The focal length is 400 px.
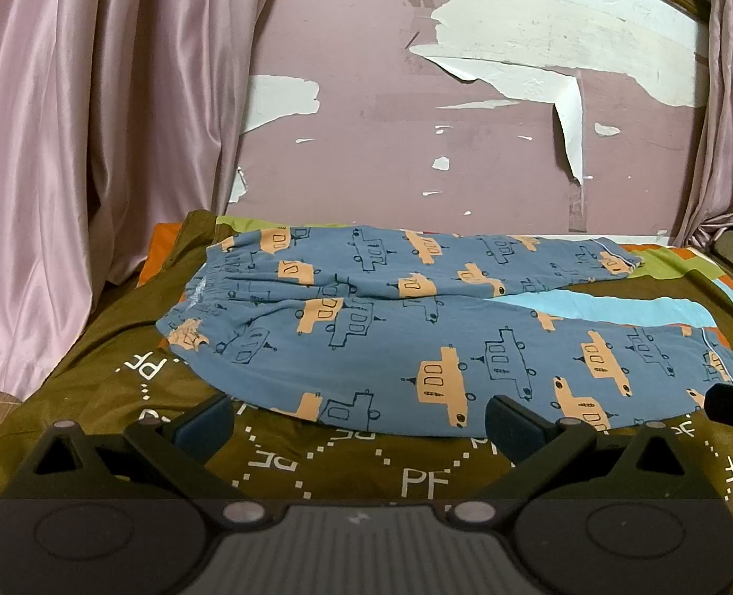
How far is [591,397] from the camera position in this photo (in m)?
0.307

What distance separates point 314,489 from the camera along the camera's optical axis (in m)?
0.217

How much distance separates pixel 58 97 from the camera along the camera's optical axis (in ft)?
0.875

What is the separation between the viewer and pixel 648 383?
12.39 inches

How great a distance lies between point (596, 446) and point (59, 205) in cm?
46.5

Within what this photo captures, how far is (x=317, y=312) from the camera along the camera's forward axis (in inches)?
15.66

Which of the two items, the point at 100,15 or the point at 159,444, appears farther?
the point at 100,15

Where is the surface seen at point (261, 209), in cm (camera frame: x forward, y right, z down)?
(60.3, -16.7, -14.1)

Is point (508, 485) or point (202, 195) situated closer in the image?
point (508, 485)

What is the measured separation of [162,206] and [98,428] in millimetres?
426

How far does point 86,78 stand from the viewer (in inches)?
11.71

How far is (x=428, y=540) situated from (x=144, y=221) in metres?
0.645

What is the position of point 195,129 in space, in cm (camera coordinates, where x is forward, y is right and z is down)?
(47.3, -23.5, -23.5)

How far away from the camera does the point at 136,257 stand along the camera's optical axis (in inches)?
19.96

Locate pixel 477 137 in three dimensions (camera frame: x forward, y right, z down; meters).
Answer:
(0.579, 0.178, -0.258)

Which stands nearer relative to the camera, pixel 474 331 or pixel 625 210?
pixel 474 331

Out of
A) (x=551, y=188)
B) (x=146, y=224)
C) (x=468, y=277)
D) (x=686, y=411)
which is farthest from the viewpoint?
(x=551, y=188)

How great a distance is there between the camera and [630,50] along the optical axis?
50.4 centimetres

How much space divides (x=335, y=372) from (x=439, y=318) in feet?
0.431

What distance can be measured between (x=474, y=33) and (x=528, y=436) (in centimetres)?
61.3

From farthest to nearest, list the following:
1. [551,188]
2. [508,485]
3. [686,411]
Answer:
[551,188] → [686,411] → [508,485]

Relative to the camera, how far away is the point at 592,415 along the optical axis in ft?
0.942

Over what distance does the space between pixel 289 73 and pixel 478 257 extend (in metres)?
0.388
